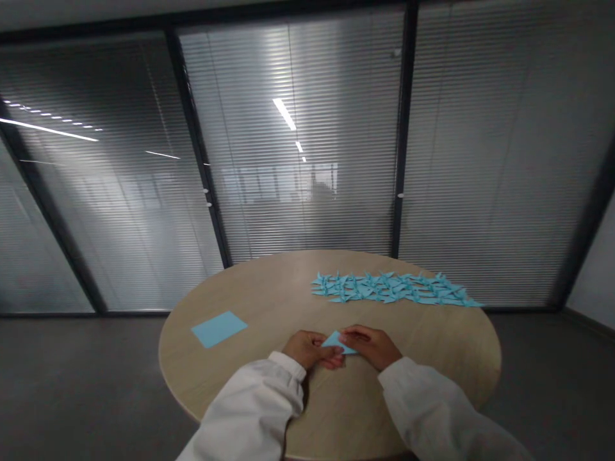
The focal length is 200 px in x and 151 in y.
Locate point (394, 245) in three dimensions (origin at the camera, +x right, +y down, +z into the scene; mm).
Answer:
(553, 128, 1316)

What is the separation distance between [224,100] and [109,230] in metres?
2.540

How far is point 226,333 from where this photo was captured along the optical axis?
46.7 centimetres

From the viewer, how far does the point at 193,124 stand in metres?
1.101

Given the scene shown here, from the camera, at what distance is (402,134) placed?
42.05 inches

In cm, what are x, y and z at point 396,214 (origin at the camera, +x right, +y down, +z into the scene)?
(53.9, -12.8, 125.0)

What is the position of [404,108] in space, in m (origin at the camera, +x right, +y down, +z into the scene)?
(0.475, -0.795, 1.012)

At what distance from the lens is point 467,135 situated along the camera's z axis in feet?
3.676

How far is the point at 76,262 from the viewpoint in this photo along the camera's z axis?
4.935 ft

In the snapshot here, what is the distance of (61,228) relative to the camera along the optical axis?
4.715 ft

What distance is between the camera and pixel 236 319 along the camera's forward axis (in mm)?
516

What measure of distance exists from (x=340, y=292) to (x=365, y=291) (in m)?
0.074

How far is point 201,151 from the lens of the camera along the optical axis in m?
1.164

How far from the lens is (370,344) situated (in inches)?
13.86

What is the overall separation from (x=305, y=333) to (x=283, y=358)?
0.209ft
